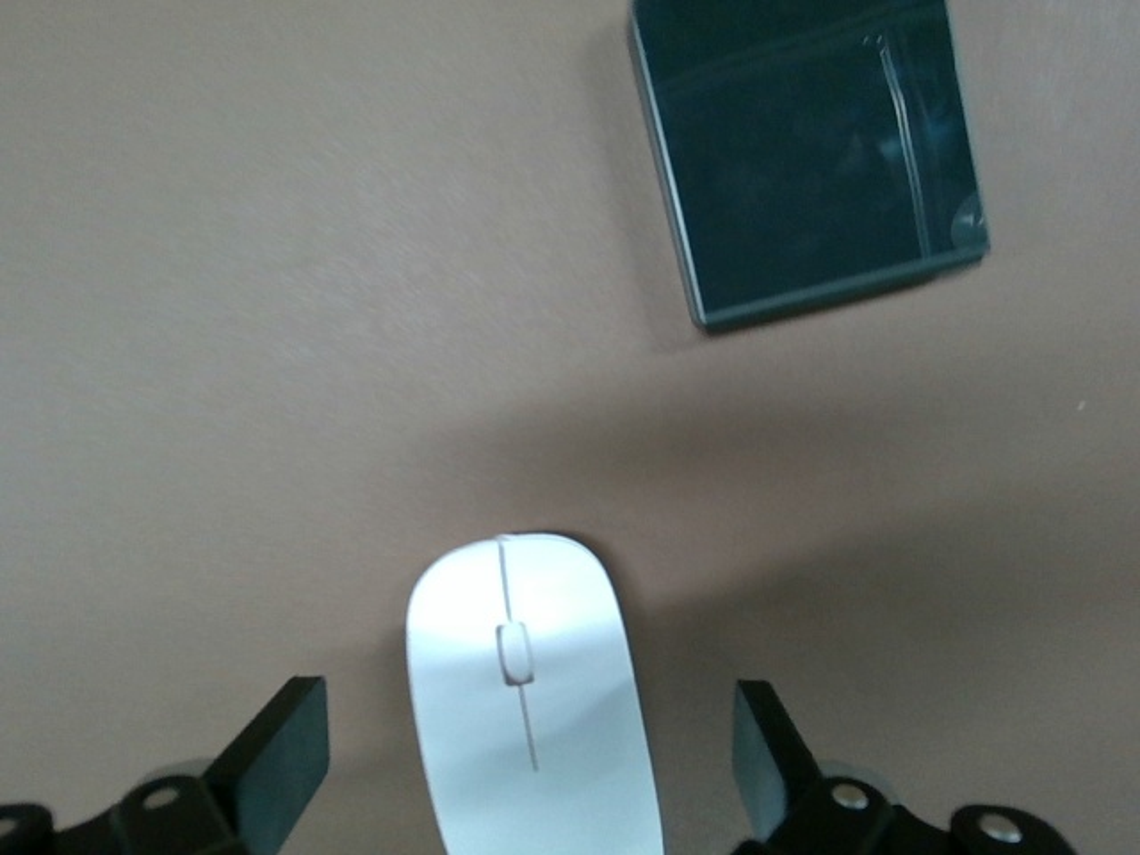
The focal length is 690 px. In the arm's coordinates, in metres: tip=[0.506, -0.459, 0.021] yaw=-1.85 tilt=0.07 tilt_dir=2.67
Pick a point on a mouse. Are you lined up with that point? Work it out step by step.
Mouse: at (529, 692)
Spot straight below the gripper: (536, 668)
Error right in the image ≈ -0.002 m
Error up in the image ≈ -0.006 m
Image right, in the arm's axes = (cos(yaw), sin(yaw)) = (cos(-1.85), sin(-1.85)) = (-0.276, -0.961)
Image up, in the arm's axes = (-sin(yaw), cos(yaw)) = (0.961, -0.276)
Move = error right * image right + error up * image up = -0.002 * (-0.276, -0.961) + (-0.006) * (0.961, -0.276) = (-0.005, 0.004) m
New position = tip + move = (0.506, -0.459) + (-0.005, 0.004) = (0.501, -0.455) m
Distance to move = sqrt((-0.005)^2 + 0.004^2) = 0.006 m
Lined up (within 0.02 m)? 0.006 < 0.02, so yes
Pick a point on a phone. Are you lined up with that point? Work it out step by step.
Phone: at (804, 152)
Spot straight below the gripper: (536, 668)
Error right in the image ≈ 0.068 m
Error up in the image ≈ 0.129 m
Image right, in the arm's axes = (cos(yaw), sin(yaw)) = (cos(-1.85), sin(-1.85)) = (-0.276, -0.961)
Image up, in the arm's axes = (-sin(yaw), cos(yaw)) = (0.961, -0.276)
Move = error right * image right + error up * image up = 0.068 * (-0.276, -0.961) + 0.129 * (0.961, -0.276) = (0.105, -0.101) m
New position = tip + move = (0.506, -0.459) + (0.105, -0.101) = (0.611, -0.560) m
Distance to move = sqrt(0.105^2 + (-0.101)^2) = 0.146 m
Lined up (within 0.02 m)? 0.146 >= 0.02, so no
